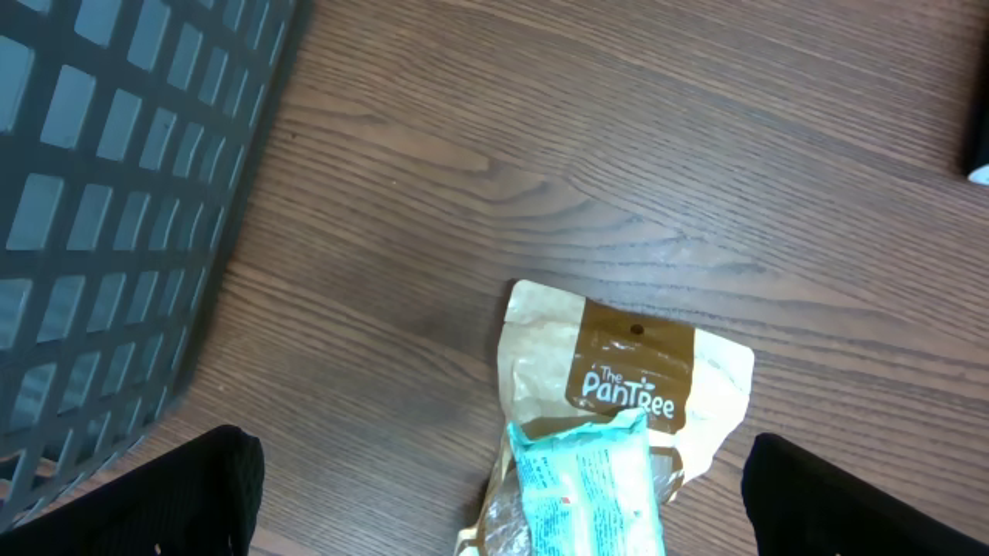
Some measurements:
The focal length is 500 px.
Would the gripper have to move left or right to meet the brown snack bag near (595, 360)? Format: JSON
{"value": "right"}

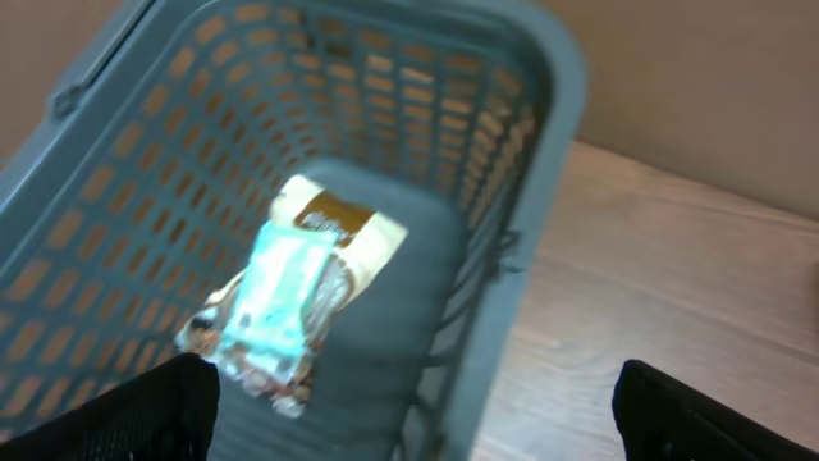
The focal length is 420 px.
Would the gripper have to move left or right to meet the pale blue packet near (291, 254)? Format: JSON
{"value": "left"}

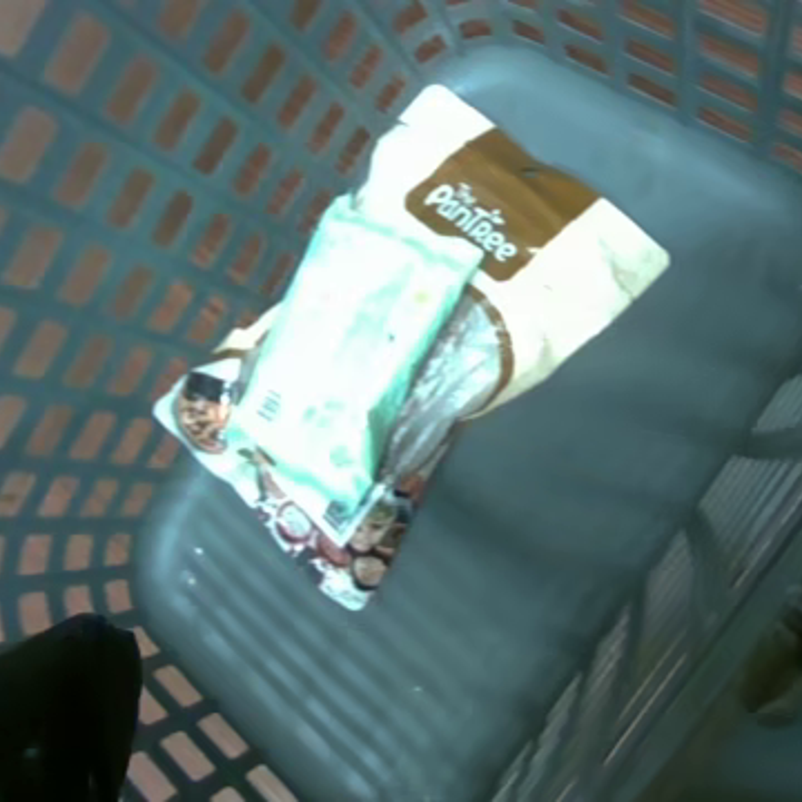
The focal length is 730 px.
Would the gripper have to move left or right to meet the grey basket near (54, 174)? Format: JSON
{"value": "left"}

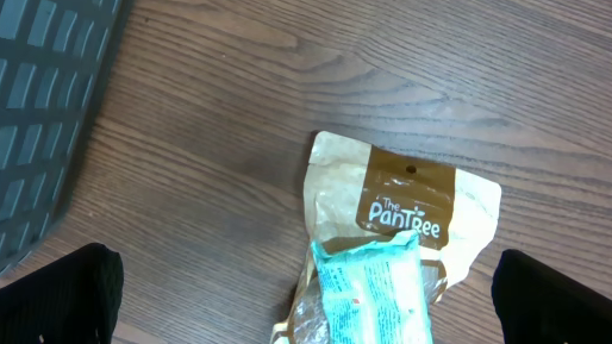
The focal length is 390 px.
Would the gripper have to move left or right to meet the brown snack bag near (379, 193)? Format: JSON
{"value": "right"}

